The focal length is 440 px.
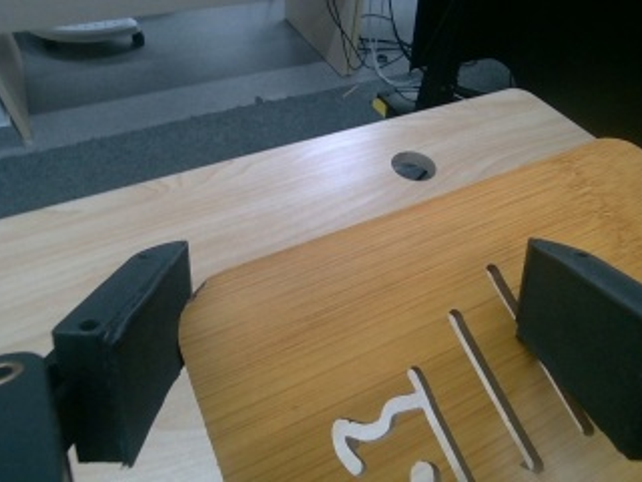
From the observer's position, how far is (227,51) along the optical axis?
178.9 cm

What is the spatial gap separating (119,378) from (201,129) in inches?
58.13

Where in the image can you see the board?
(358, 302)

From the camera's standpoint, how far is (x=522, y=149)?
1.691 ft

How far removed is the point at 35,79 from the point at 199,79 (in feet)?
1.929

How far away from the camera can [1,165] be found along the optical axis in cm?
125.9

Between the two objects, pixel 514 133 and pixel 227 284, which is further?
pixel 514 133

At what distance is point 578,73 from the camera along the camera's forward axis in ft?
4.157

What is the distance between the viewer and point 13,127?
4.268 ft

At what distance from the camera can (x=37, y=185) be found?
122.1 centimetres

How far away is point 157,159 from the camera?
4.361 feet

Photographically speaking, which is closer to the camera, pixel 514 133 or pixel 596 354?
pixel 596 354

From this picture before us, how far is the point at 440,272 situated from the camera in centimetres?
9.2

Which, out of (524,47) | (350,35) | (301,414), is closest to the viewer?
(301,414)

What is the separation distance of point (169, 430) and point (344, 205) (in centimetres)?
24.9

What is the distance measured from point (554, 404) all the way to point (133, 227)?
1.238ft

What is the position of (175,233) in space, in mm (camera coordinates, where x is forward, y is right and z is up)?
(391, -132, 6)

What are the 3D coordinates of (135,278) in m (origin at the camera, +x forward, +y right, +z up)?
(0.075, -0.032, -0.006)
